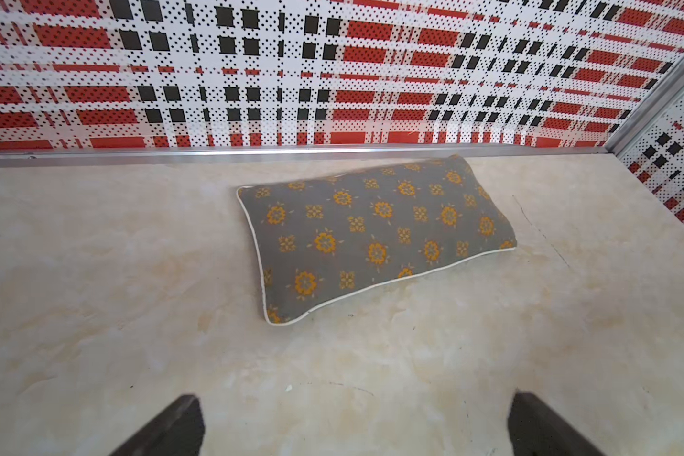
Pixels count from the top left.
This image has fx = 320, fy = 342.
Q: If the hand keeps moving straight where it points, how far until the fingertips are level with the pillow at (351, 233), in mm?
A: 272
Q: How far should you strafe to line up with the pillow at (351, 233), in mm?
A: left 4
